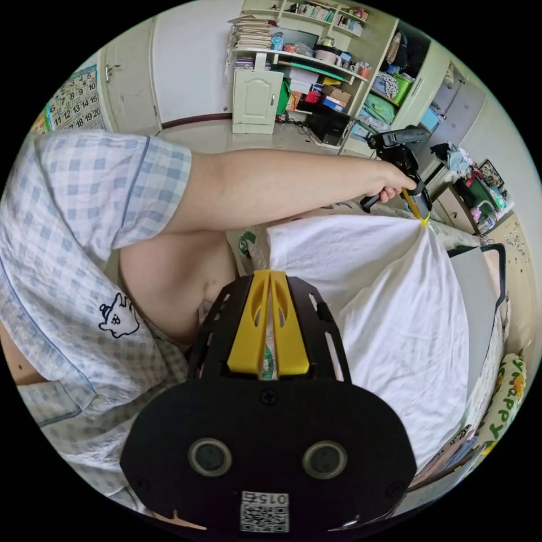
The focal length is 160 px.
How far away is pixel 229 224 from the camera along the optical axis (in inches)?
6.76

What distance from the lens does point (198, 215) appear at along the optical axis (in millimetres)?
145

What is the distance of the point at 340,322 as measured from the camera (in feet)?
0.573

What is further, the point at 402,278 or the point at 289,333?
the point at 402,278

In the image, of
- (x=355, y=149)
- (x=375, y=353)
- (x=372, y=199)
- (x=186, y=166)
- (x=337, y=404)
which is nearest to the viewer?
(x=337, y=404)

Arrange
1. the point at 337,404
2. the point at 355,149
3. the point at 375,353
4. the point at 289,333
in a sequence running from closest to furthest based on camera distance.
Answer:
the point at 337,404
the point at 289,333
the point at 375,353
the point at 355,149

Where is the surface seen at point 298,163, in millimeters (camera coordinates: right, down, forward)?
(29, -125, 150)

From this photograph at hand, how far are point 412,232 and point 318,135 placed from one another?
198.6 centimetres

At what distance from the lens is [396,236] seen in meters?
0.240

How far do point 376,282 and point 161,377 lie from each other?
360 mm

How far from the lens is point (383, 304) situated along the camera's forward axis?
0.182 meters

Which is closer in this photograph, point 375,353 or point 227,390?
point 227,390

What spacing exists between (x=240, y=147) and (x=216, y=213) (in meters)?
1.570

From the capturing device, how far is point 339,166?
0.535 feet

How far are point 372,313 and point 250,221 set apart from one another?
188 millimetres

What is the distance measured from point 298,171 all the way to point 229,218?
0.302ft

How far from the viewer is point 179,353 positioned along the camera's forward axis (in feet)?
0.872

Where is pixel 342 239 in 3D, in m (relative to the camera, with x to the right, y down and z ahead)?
(0.101, -0.053, 0.215)

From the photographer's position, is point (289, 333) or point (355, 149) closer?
point (289, 333)

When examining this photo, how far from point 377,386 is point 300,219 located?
0.836ft

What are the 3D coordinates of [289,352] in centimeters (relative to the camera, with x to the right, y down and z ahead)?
(0.7, 3.3, 6.4)

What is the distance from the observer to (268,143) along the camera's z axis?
1.279m

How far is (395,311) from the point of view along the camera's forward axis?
0.182m
